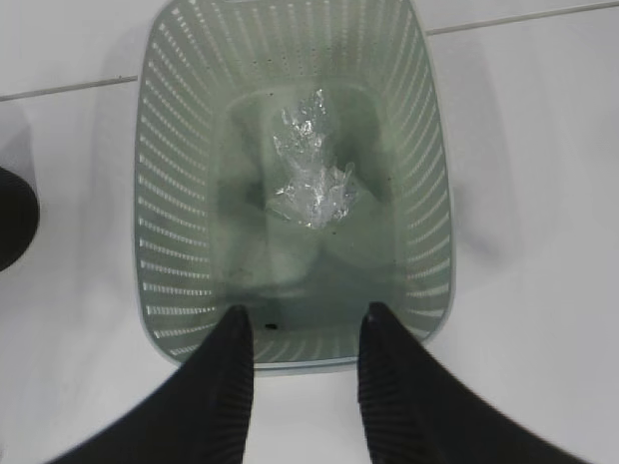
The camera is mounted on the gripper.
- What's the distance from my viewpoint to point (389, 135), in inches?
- It's roughly 13.0 inches from the lens.
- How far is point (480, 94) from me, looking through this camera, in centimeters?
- Maybe 33.5 centimeters.
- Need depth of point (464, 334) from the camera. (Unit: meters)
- Close to 0.301 meters.
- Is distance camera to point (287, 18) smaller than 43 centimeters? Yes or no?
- Yes
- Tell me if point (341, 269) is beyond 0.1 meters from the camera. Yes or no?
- Yes
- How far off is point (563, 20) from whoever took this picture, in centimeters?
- The camera is 34.0 centimeters from point (563, 20).
